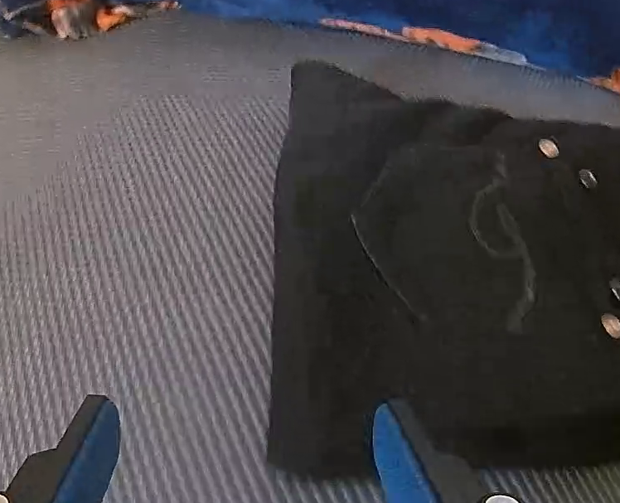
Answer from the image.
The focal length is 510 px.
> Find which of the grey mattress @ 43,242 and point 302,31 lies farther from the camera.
point 302,31
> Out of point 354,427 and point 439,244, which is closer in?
point 354,427
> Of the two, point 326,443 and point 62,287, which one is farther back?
point 62,287
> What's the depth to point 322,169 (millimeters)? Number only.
235
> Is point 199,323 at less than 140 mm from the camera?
no
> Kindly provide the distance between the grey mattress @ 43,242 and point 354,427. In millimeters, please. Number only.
190
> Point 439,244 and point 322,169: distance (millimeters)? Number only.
63
